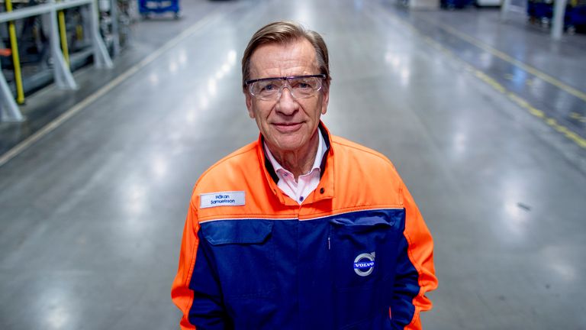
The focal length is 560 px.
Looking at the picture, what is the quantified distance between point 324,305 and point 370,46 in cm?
1426

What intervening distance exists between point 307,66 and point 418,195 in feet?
14.8

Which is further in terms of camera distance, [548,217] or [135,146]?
[135,146]

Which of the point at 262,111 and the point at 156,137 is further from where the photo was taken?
the point at 156,137

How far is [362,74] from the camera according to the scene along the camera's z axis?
12.2 m

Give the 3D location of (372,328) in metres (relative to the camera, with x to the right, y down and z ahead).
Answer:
(0.30, 0.62, 2.11)

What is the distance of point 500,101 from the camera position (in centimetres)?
1014

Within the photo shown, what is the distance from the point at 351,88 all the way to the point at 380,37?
22.9ft

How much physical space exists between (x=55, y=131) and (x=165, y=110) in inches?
75.8

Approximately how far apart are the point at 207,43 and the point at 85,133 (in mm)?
8526

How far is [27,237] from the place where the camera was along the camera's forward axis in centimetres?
530

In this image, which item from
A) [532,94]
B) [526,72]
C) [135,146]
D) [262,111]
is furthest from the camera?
[526,72]

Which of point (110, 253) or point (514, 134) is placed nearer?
point (110, 253)

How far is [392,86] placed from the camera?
11.1 metres

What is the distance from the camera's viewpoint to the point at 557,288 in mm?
4480

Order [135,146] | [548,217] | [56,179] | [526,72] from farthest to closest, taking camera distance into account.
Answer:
[526,72] → [135,146] → [56,179] → [548,217]

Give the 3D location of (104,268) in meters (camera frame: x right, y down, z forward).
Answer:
(-1.62, 0.89, 4.79)

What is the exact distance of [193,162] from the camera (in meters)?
7.21

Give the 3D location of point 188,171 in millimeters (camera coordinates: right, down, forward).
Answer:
(-1304, 81, 6918)

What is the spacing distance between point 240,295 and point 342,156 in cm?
64

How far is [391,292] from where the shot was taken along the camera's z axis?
2.16 meters

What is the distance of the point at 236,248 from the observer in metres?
1.97

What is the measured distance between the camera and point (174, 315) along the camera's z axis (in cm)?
419
